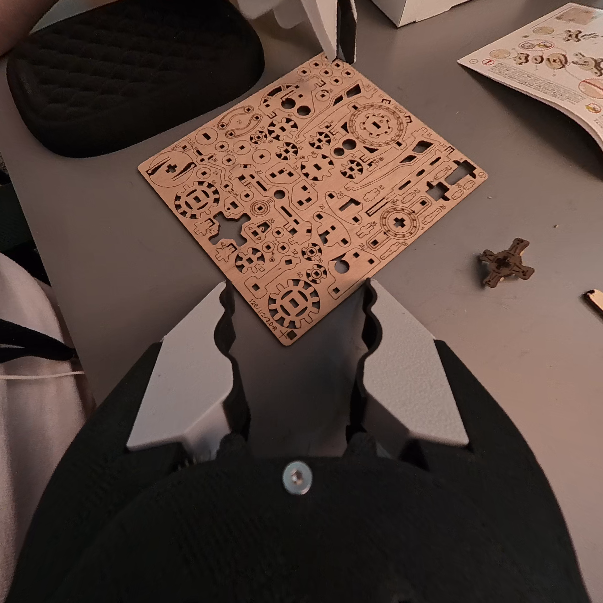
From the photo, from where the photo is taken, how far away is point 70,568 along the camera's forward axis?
0.138 feet

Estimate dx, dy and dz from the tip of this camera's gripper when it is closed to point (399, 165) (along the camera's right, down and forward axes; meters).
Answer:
(0.070, -0.082, 0.024)

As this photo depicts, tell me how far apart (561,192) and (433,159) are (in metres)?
0.089

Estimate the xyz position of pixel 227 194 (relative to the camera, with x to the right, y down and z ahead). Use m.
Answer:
(-0.050, -0.072, 0.171)

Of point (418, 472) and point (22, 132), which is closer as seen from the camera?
point (418, 472)

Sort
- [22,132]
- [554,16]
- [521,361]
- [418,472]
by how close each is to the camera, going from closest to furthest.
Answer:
[418,472] < [521,361] < [22,132] < [554,16]

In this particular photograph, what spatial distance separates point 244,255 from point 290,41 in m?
0.207

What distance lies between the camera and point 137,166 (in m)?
0.180

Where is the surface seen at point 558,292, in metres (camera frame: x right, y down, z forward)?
(0.154, -0.006, 0.152)

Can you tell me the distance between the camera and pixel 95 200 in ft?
0.566

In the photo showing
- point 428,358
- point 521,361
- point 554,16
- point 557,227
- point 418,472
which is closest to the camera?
point 418,472

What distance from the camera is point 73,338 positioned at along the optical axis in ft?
0.474

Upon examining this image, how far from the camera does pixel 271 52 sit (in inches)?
8.44

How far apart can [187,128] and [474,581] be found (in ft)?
0.839

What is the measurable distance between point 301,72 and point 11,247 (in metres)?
0.339

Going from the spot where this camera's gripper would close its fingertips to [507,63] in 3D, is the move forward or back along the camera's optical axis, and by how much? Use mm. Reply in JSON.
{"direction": "forward", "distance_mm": 48}

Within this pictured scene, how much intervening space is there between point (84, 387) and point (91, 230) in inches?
3.88

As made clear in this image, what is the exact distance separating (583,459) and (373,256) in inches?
5.80

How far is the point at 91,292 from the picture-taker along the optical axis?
0.502ft

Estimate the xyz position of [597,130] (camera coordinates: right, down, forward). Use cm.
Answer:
(19.5, -11.2, 16.7)

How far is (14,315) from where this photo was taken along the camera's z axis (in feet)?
0.462

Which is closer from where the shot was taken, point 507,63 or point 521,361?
point 521,361

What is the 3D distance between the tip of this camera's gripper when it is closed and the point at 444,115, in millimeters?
176

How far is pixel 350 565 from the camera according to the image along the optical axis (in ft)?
0.131

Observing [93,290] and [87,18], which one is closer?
[93,290]

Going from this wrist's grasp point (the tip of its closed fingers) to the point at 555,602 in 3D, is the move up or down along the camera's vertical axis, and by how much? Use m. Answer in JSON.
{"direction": "down", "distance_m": 0.060}

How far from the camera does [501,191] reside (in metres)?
0.174
